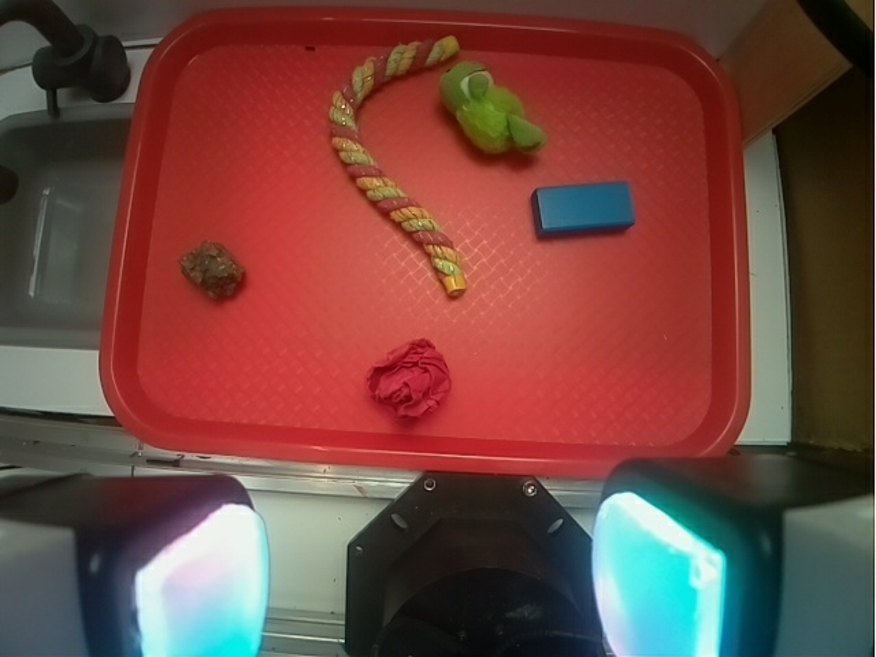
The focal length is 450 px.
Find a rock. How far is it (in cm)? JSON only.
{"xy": [211, 268], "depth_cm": 27.7}
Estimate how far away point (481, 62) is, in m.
0.306
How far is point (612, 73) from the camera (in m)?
0.304
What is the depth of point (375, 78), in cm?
29.9
